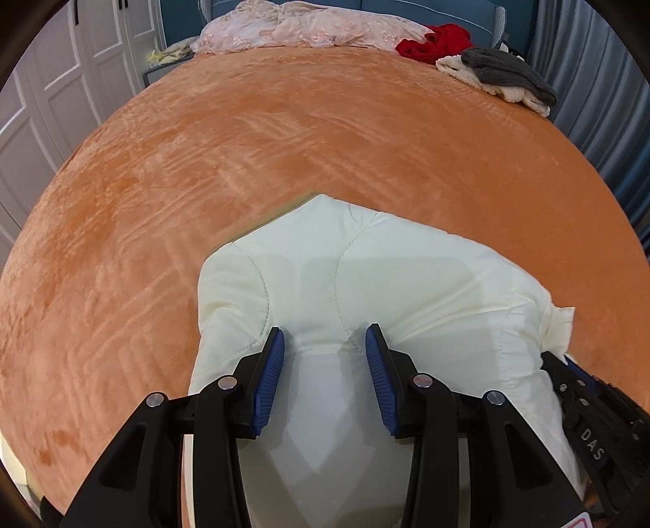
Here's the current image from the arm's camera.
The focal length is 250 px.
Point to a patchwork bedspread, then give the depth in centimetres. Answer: can't see any patchwork bedspread
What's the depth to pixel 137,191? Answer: about 24.7 cm
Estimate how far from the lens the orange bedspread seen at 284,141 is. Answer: about 29.4 cm
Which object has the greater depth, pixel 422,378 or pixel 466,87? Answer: pixel 466,87
